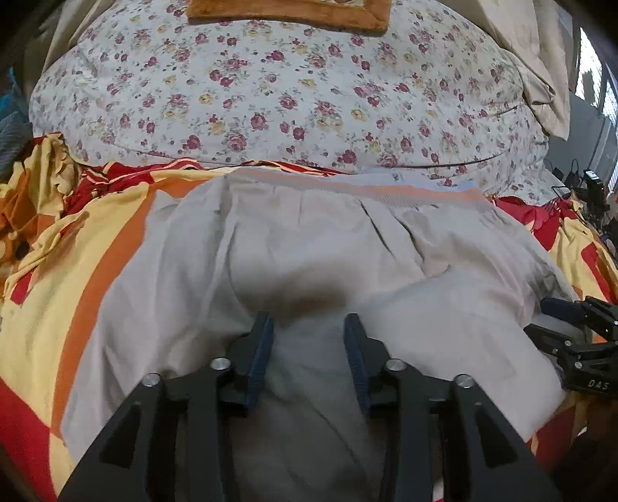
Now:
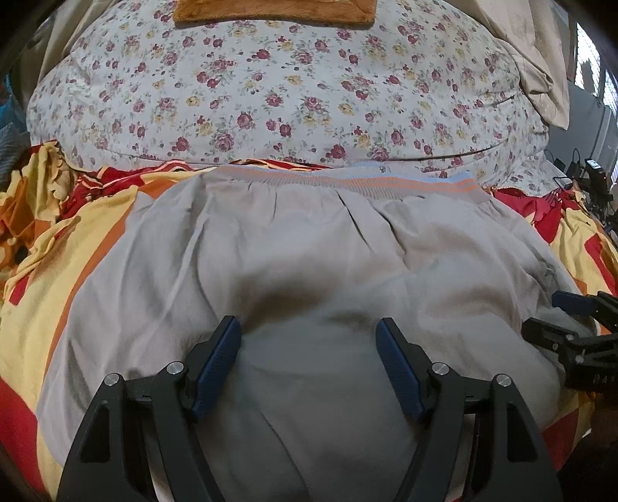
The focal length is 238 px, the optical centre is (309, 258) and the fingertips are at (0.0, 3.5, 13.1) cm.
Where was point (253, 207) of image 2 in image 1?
[279, 210]
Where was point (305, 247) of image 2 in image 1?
[338, 251]
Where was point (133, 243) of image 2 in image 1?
[165, 244]
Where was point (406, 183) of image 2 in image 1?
[419, 191]
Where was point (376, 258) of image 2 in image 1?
[398, 265]
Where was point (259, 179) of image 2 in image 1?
[284, 183]
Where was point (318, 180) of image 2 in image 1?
[338, 186]
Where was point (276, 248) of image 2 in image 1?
[309, 252]
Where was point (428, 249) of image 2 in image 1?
[444, 257]
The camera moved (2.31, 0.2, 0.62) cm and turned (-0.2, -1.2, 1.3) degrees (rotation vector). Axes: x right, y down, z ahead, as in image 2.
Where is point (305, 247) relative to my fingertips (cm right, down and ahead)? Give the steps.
Match in image 1: (338, 251)
Lens distortion: small
Corrected for the turn = (338, 251) rotated by (0.2, 1.2, -1.3) degrees = (343, 249)
Disparity in x = 343 - 305 = 38 px
Pixels from centre = 343 - 309 = 34 px
Depth = (focal length × move right - pixels from centre × move ahead) / disparity = (238 × 2.31 - 34 × 0.62) / 38 = (549.78 - 21.08) / 38 = 528.7 / 38 = 13.9 cm
Right of the camera = (x - centre x) × depth / focal length = (305 - 309) × 13.9 / 238 = -0.2 cm
Down from the camera = (y - centre y) × depth / focal length = (247 - 258) × 13.9 / 238 = -0.6 cm
From the fingertips = (right, down, depth) - fingertips = (-0.2, -0.6, 13.9) - (0.0, 3.5, 13.1) = (-0.2, -4.1, 0.8) cm
Is that point where the fingertips would close? no
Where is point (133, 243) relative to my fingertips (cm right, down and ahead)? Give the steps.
Match in image 1: (165, 244)
Lens distortion: too large to triangulate
Estimated depth ≈ 11.2 cm
Right of the camera ≈ -10.3 cm
Down from the camera ≈ -0.9 cm
From the fingertips = (right, down, depth) - fingertips = (-10.3, -0.9, 11.2) - (0.0, 3.5, 13.1) = (-10.3, -4.4, -1.9) cm
Is that point where the fingertips would close? no
